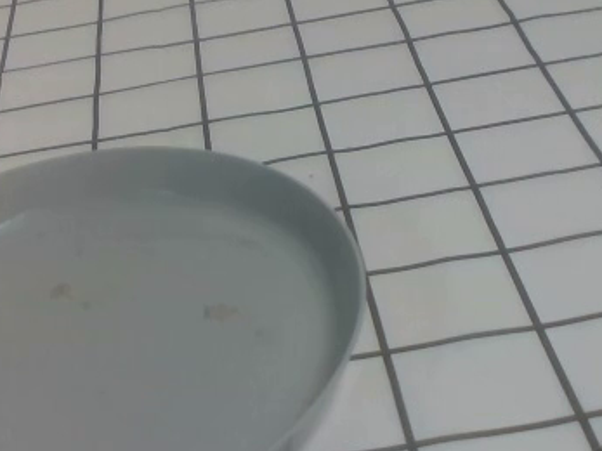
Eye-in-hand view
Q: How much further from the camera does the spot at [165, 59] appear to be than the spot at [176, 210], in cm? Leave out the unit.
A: 11.0
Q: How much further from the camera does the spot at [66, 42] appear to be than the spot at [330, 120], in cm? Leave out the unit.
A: 9.2
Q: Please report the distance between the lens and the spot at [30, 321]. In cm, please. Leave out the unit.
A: 36.0
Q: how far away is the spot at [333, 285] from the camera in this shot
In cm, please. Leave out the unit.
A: 34.8
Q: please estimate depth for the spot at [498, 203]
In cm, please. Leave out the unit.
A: 38.6
